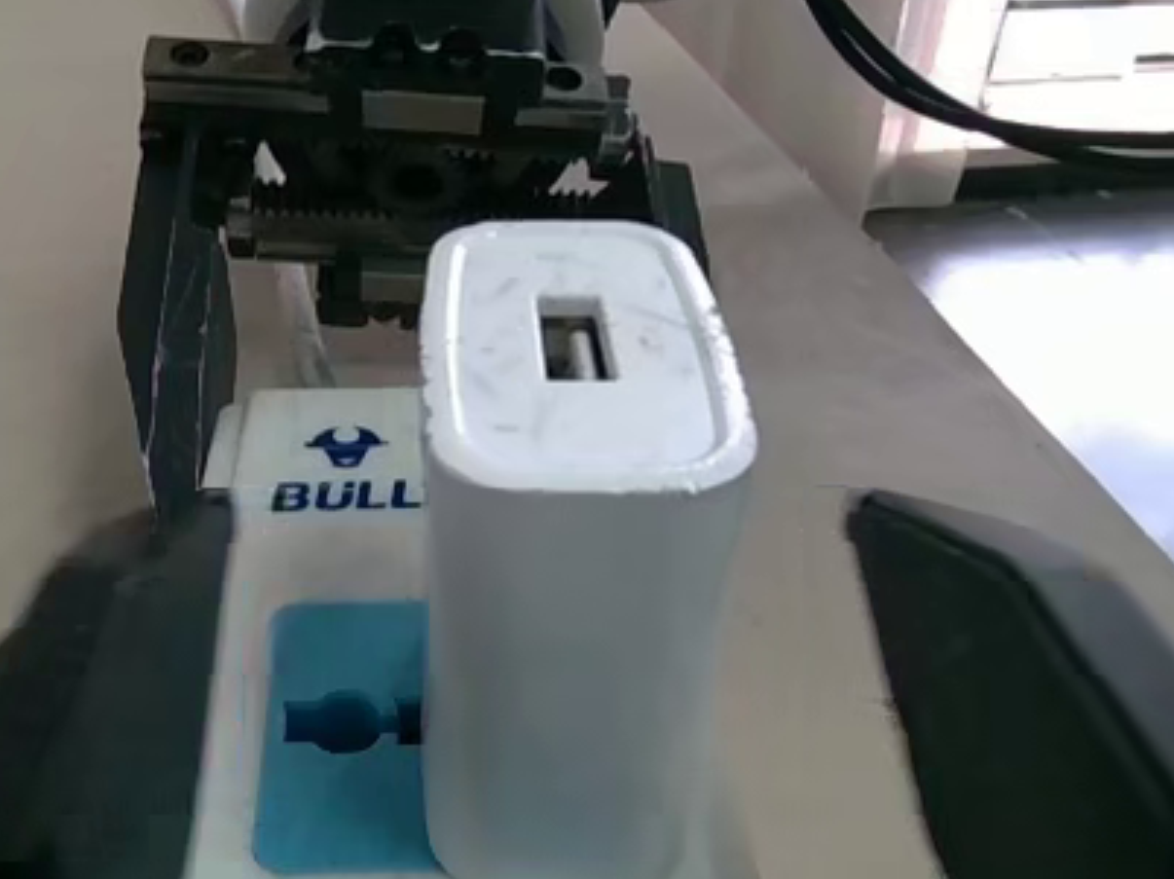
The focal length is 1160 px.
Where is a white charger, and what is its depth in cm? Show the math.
Position in the image: (576, 556)
Opposite edges: (429, 560), (729, 558)
Apparent span = sqrt((729 - 429)^2 + (560 - 558)^2) = 300 px
Real span: about 2.2 cm
Depth = focal length * real span / apparent span = 1160 * 2.2 / 300 = 8.5 cm
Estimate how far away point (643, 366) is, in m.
0.092
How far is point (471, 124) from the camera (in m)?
0.176
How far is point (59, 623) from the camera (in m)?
0.077
